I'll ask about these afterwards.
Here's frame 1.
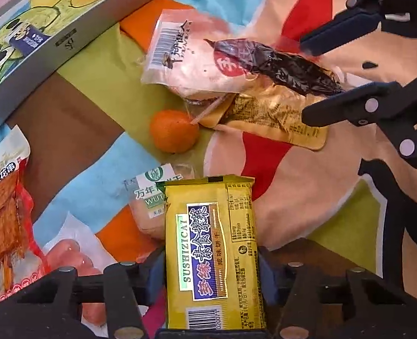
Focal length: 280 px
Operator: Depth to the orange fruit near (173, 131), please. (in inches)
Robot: 8 inches
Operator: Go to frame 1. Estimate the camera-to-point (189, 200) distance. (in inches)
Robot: 6 inches
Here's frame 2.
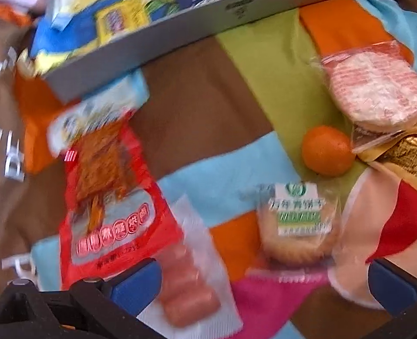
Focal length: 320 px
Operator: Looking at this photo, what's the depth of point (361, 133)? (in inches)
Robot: 8 inches
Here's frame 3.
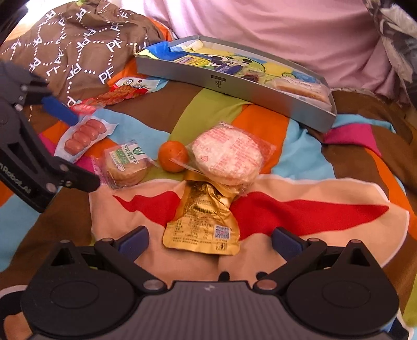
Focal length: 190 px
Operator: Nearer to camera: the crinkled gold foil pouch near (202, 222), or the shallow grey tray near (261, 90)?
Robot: the crinkled gold foil pouch
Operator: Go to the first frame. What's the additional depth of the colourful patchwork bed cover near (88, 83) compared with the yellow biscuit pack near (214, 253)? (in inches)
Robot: 3 inches
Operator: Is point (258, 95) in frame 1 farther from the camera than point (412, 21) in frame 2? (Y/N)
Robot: N
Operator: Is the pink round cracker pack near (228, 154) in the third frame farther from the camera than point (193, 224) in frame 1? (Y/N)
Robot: Y
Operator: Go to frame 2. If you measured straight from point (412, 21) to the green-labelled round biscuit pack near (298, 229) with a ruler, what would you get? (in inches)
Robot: 10 inches
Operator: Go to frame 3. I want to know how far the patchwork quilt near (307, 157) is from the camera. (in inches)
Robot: 9 inches
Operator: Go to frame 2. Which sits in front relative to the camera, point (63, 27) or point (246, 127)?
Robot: point (246, 127)
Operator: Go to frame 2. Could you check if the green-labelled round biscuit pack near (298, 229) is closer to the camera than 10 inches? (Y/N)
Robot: Y
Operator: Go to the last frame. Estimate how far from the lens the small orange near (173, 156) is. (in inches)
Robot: 8 inches
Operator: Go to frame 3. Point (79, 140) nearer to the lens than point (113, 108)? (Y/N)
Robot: Y
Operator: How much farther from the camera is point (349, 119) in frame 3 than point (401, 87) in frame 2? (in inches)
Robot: 2 inches
